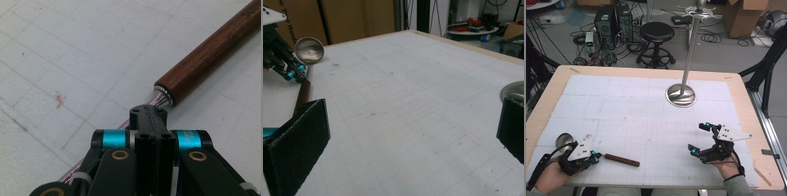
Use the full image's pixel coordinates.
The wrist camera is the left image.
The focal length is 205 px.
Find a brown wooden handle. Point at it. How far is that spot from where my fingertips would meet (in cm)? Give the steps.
Where the fingertips would meet: pixel (144, 124), depth ≈ 11.2 cm
Brown wooden handle: pixel (218, 46), depth ≈ 12.2 cm
Forward = object depth − fingertip depth = 12.2 − 11.2 = 1.0 cm
Right of the fingertips ≈ 4.5 cm
Down from the fingertips ≈ -4.6 cm
Straight-line distance = √(forward² + right² + down²) = √(1.0² + 4.5² + (-4.6)²) = 6.5 cm
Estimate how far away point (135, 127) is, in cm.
9.4
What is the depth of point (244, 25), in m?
0.127
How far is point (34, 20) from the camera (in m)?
0.164
